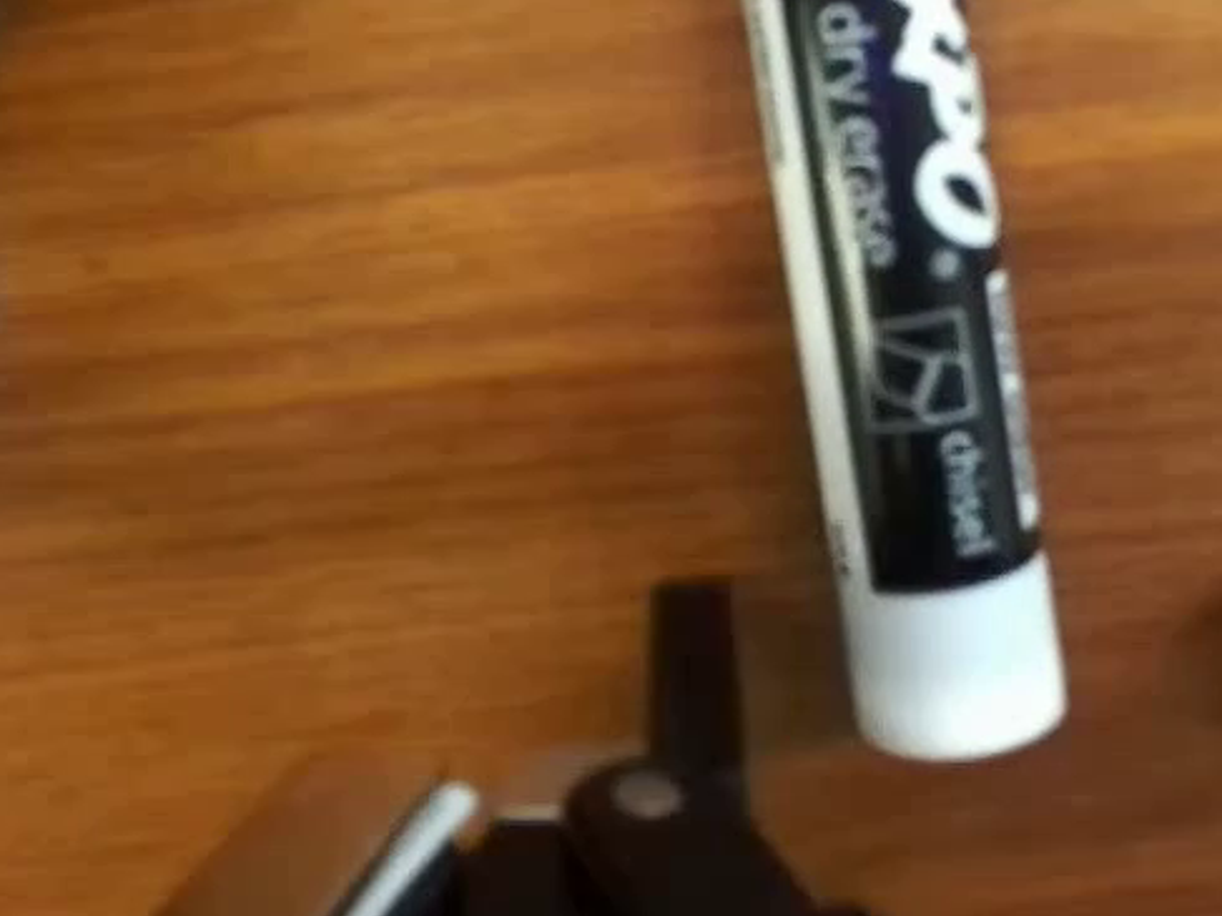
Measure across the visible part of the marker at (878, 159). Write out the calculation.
Real size ≈ 1.8 cm
Endpoints: (769, 175), (988, 144)
Size in pixels = √((988 − 769)² + (175 − 144)²) = 221 px
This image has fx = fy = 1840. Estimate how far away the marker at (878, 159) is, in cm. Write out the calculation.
Distance = focal length × real size / size in pixels = 1840 × 1.8 / 221 = 15.0 cm
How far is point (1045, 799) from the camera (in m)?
0.18
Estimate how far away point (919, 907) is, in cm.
18.5
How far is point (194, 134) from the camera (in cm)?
16.4
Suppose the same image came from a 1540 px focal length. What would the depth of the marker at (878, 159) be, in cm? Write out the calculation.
Distance = focal length × real size / size in pixels = 1540 × 1.8 / 221 = 12.5 cm
